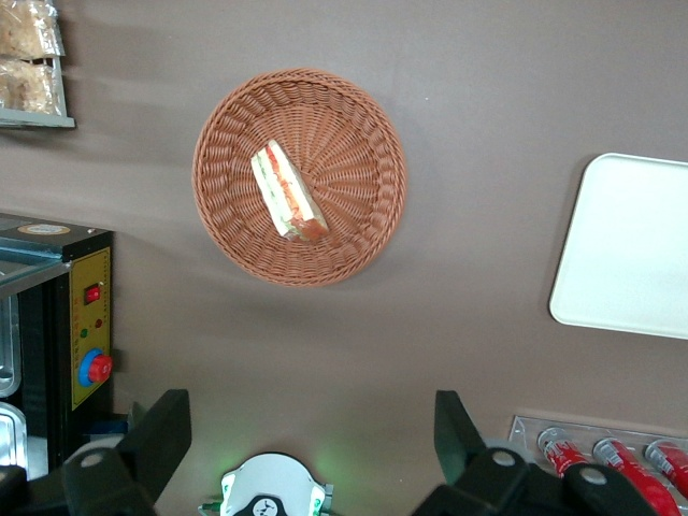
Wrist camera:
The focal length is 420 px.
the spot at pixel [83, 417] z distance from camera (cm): 64.2
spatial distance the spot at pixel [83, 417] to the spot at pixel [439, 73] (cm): 73.9
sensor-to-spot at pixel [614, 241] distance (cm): 63.0
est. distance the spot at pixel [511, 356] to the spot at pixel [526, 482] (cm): 63.9
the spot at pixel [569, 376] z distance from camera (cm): 69.3
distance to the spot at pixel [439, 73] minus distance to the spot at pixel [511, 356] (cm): -10.7
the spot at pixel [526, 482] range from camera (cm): 9.8
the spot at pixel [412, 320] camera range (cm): 67.6
